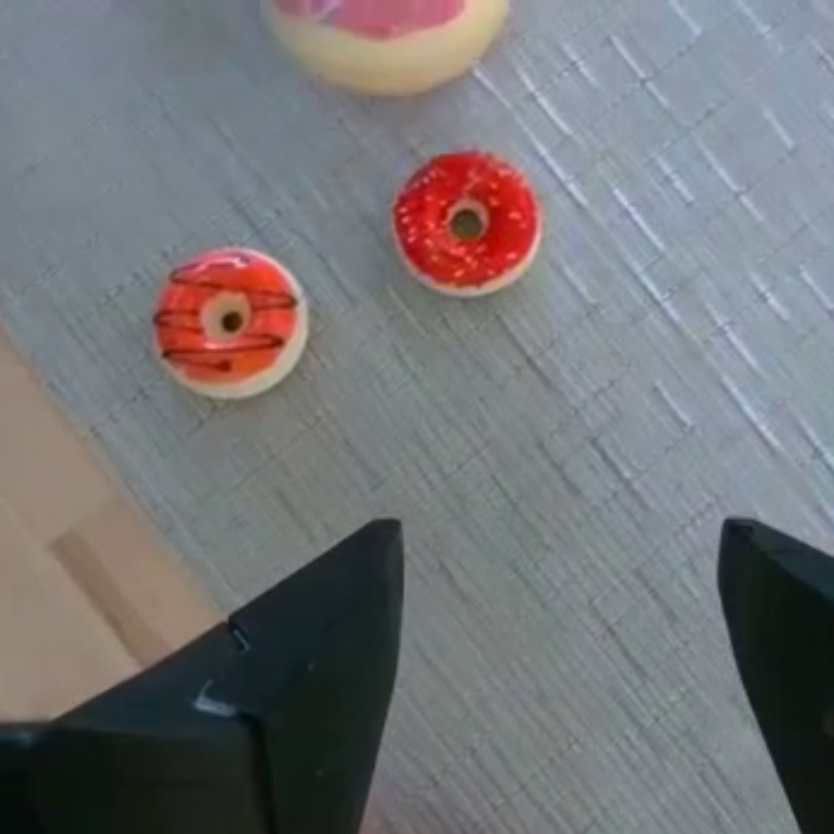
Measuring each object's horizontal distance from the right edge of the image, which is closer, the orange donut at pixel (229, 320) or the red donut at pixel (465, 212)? the red donut
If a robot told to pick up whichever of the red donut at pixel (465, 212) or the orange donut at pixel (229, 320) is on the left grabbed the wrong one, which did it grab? the red donut
